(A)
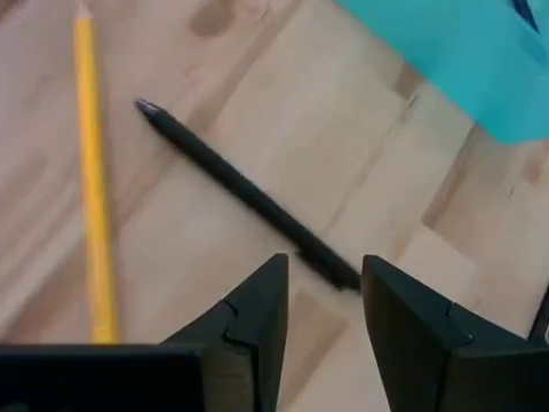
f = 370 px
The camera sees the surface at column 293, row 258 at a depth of 18.2 cm.
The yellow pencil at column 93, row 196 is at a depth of 16.5 cm.
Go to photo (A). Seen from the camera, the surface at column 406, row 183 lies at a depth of 20.4 cm.
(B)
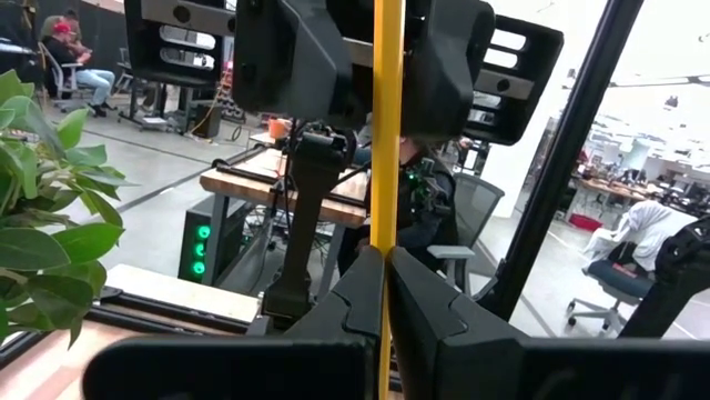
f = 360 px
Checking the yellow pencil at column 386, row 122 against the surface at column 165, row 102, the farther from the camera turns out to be the surface at column 165, row 102.
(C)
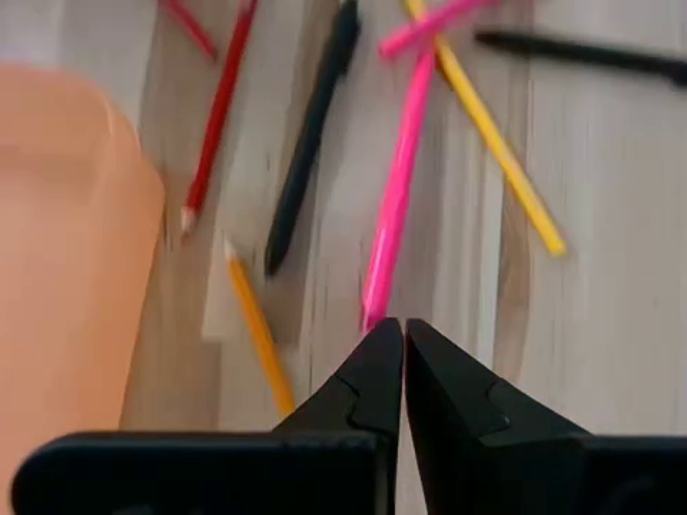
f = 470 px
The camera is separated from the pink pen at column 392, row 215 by 21.3 cm.
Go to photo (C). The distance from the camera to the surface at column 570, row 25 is 22.8 cm.
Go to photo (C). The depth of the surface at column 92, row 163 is 22.0 cm.
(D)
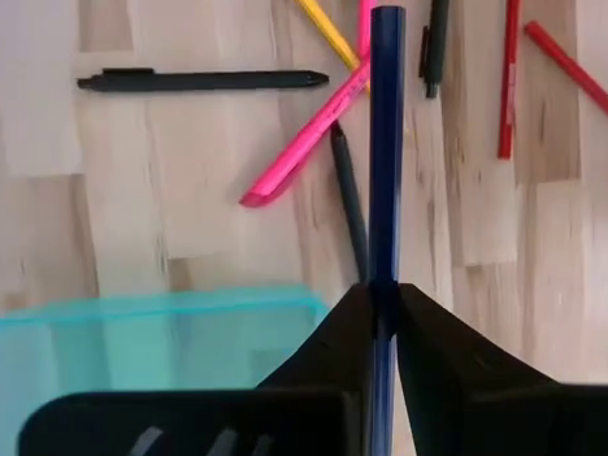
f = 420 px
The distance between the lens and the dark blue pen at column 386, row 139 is 9.3 cm.
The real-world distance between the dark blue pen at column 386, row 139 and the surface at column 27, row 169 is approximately 25.7 cm.
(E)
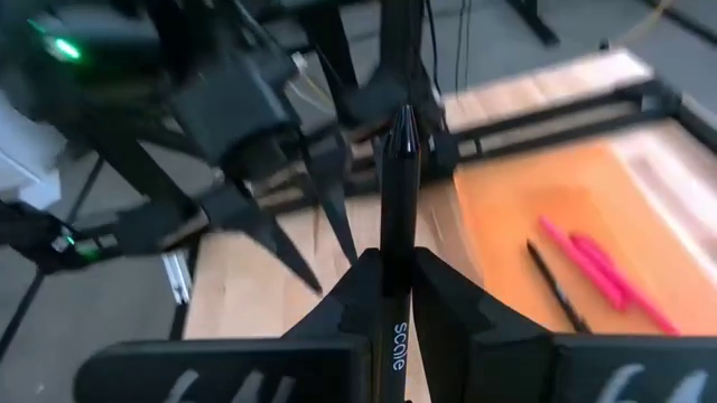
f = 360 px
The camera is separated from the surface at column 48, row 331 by 164.1 cm.
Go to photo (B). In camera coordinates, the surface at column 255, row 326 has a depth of 70.0 cm.
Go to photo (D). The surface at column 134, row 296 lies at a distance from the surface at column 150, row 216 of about 5.2 cm.
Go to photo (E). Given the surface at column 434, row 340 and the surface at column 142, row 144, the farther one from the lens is the surface at column 142, row 144.
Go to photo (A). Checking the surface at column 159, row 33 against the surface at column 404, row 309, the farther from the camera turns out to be the surface at column 159, row 33.
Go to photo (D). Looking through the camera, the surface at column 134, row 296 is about 27.4 cm away.
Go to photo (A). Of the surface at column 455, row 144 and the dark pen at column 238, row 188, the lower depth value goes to the dark pen at column 238, row 188.
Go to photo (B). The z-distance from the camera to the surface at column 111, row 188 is 26.5 cm.
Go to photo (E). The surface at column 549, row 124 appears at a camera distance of 56.3 cm.
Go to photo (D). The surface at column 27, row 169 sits 27.0 cm from the camera.
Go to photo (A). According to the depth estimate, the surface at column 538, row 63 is 16.7 cm from the camera.
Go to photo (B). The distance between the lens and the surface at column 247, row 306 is 78.3 cm.
